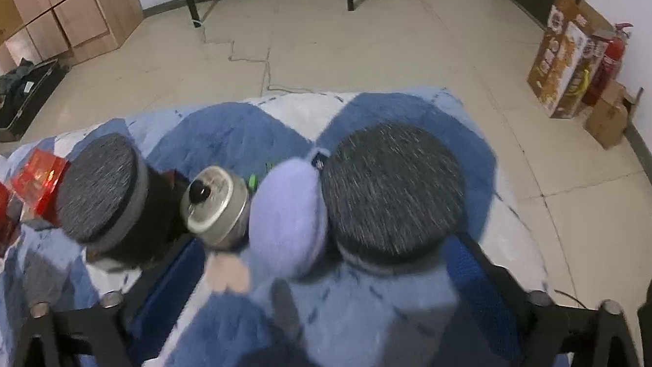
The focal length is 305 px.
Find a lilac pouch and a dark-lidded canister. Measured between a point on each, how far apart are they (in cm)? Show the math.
Lilac pouch: pixel (284, 216), depth ≈ 14.1 cm
Dark-lidded canister: pixel (393, 194), depth ≈ 13.1 cm
Gap in the image plane ≈ 5.0 cm
Depth gap = 14.1 − 13.1 = 1.0 cm
Straight-line distance = √(gap in the image plane² + depth gap²) = √(5.0² + 1.0²) = 5.1 cm
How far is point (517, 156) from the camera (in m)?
0.799
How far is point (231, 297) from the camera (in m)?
0.156
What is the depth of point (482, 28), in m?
1.317
